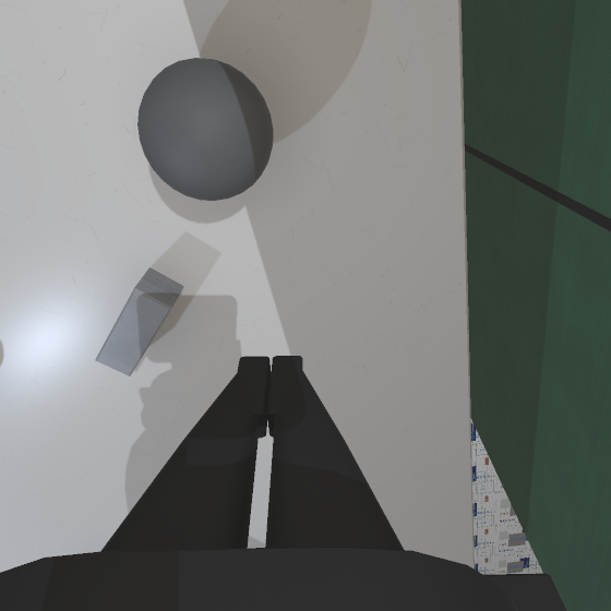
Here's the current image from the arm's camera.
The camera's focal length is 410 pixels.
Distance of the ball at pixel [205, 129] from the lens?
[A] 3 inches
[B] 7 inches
[B]
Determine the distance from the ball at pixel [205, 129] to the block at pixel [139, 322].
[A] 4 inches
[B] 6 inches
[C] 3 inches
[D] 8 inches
[B]
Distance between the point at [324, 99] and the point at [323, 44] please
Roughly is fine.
1 inch.
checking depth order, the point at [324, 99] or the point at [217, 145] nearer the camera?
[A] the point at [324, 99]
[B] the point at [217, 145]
[B]
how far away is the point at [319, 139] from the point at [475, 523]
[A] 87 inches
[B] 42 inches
[A]
